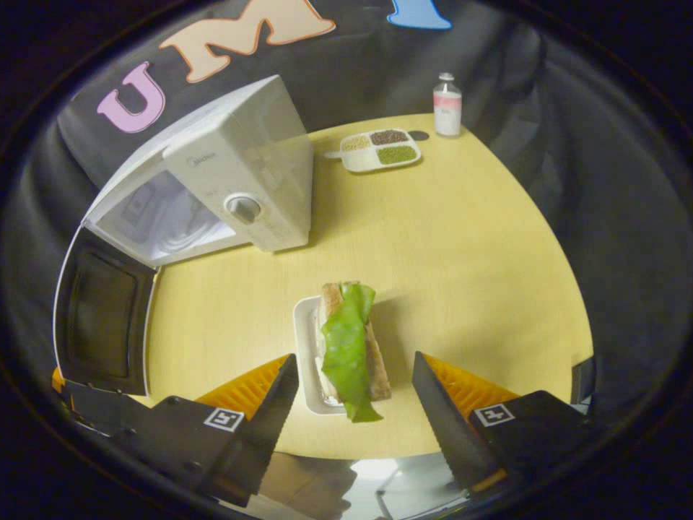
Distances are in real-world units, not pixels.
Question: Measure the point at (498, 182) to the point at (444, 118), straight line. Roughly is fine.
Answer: 20cm

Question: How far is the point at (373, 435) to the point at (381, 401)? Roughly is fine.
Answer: 6cm

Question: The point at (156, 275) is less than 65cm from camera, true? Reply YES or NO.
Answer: YES

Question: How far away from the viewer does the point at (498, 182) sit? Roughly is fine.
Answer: 34cm

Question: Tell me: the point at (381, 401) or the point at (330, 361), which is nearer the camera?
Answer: The point at (330, 361)

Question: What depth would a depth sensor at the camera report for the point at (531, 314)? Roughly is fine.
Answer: 23cm

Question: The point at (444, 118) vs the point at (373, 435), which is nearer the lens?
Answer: The point at (373, 435)

